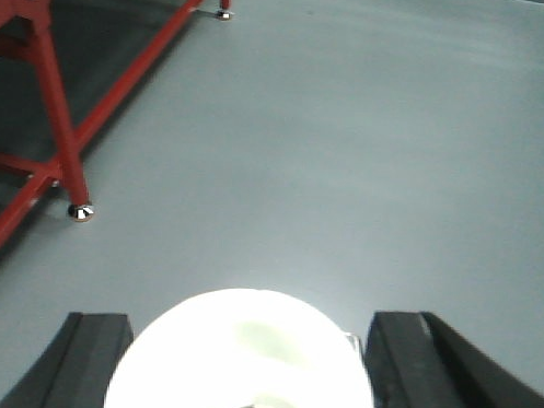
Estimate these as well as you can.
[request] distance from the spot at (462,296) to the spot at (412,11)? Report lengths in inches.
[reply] about 62.1 in
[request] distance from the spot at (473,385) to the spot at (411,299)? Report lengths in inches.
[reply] about 56.7 in
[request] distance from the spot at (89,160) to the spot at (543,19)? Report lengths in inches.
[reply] about 84.8 in
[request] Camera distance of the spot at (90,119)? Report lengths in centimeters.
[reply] about 167.5 cm
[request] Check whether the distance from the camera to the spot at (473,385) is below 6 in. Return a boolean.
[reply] true
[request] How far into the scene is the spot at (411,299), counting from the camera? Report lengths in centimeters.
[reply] about 148.4 cm
